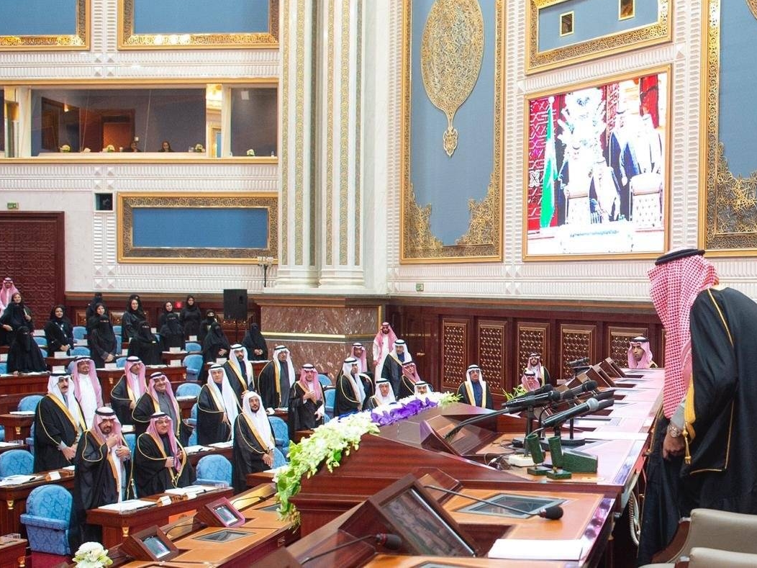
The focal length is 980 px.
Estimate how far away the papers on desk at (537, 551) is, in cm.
287.4
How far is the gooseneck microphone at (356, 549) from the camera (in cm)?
284.0
